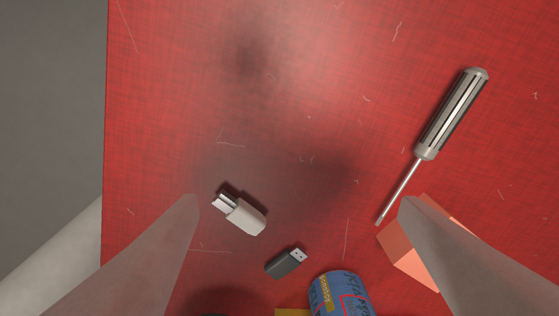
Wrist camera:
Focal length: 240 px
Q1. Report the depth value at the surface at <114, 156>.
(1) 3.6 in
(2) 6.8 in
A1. 2

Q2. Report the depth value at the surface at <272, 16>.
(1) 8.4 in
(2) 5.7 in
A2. 2

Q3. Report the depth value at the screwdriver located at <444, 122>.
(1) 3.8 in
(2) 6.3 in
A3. 2

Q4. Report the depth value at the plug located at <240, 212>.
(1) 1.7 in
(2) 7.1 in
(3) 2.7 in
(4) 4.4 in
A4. 2

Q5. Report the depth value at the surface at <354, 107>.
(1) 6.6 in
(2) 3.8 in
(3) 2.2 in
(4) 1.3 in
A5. 1

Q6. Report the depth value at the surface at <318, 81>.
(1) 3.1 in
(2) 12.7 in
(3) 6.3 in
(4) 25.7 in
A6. 3

